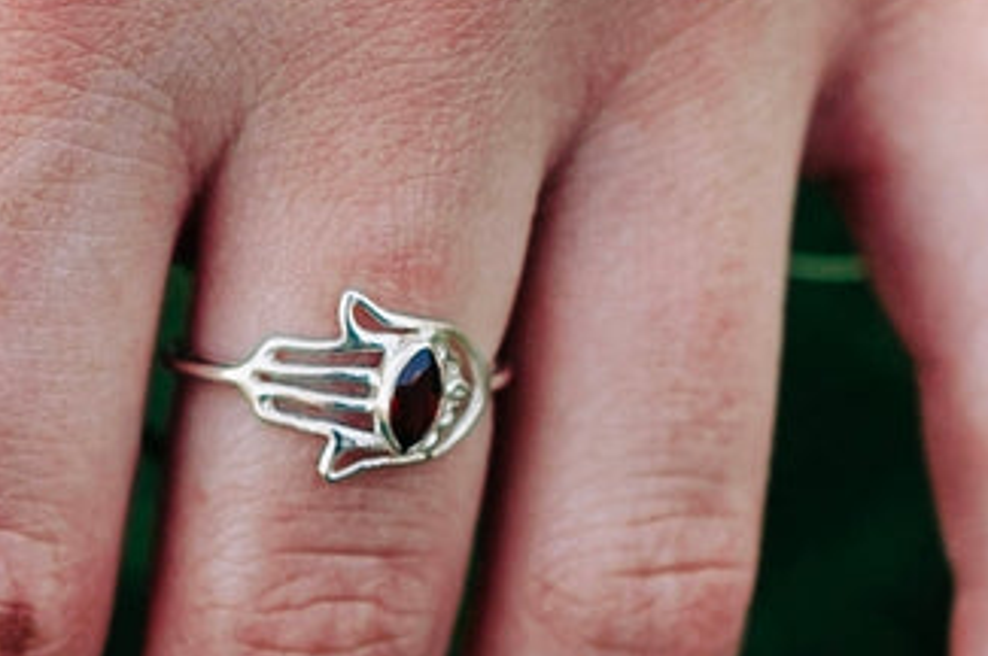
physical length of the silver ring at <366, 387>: 1.9 cm
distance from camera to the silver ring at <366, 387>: 22.7 cm
